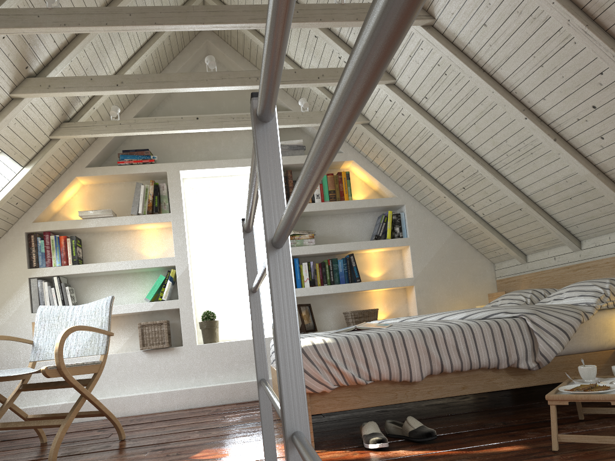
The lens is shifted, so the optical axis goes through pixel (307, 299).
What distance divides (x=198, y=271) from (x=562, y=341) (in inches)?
111

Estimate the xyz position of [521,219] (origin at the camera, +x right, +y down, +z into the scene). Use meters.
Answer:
(1.40, -0.52, 3.46)

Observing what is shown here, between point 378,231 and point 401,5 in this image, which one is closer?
point 401,5

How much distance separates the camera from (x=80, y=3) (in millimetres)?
2728

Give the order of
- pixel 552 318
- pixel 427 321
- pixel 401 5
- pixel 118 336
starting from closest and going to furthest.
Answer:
pixel 401 5 → pixel 552 318 → pixel 427 321 → pixel 118 336

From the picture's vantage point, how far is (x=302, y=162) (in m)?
4.13

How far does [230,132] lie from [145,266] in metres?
1.30

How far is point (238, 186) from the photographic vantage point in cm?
434

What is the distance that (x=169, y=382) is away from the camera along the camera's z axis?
3.88 metres

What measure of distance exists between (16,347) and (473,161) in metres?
3.33

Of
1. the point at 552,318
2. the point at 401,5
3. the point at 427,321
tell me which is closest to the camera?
the point at 401,5

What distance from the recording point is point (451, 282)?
4.24 meters

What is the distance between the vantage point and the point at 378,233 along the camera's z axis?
13.8ft

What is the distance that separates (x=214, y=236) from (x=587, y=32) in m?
3.03

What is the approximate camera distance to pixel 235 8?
7.69 ft

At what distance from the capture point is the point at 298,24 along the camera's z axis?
7.87 feet

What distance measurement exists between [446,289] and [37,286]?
3087mm

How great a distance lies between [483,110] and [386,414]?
5.55 ft

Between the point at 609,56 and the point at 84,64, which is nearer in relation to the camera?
the point at 609,56

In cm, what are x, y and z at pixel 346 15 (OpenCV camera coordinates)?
(18, -130, 242)

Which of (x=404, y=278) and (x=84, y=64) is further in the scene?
(x=404, y=278)

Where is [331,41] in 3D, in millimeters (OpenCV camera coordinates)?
(139, -1514, 3098)

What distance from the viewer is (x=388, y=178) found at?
4219 mm
